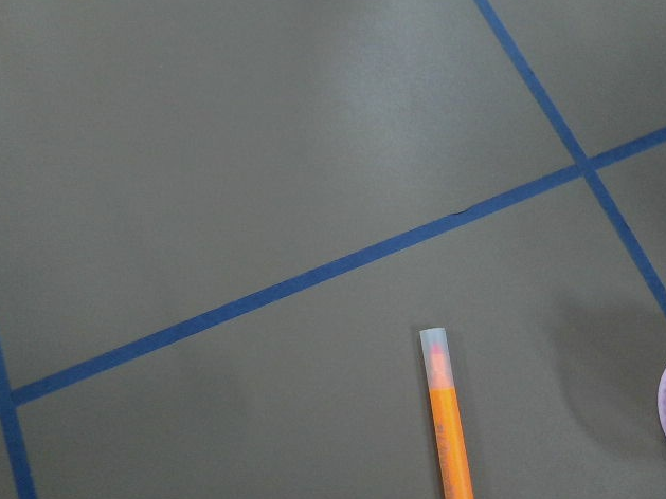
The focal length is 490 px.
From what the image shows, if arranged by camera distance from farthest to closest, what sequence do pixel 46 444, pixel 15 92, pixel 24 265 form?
pixel 15 92 → pixel 24 265 → pixel 46 444

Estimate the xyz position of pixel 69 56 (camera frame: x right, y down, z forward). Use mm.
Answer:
(-192, -141, 356)

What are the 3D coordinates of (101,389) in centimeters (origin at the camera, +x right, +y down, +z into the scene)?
(-14.1, 8.5, 29.7)

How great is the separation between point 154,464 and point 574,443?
0.251 metres

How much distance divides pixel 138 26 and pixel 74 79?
0.200 ft

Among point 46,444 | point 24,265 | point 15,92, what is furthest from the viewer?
point 15,92

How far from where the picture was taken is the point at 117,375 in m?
0.299

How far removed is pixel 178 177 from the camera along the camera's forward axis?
0.334 metres

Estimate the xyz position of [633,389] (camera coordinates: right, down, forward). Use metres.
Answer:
(0.187, 0.087, 0.305)

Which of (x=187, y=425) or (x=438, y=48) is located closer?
(x=187, y=425)

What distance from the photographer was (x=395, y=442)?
29.4 centimetres

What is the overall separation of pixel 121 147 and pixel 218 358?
0.529 ft

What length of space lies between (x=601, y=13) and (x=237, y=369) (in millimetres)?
378

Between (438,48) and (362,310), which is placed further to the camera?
(438,48)

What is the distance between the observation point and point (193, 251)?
321 millimetres

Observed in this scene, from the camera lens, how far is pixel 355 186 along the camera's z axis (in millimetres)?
336

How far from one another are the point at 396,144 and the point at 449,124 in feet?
0.136

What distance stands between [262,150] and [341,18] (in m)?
0.123

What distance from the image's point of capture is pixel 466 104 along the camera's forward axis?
35.4 centimetres

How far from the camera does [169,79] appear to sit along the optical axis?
1.159 ft

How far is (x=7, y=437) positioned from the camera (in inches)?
11.34

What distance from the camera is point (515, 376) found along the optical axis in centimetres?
30.5

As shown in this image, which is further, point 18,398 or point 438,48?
point 438,48
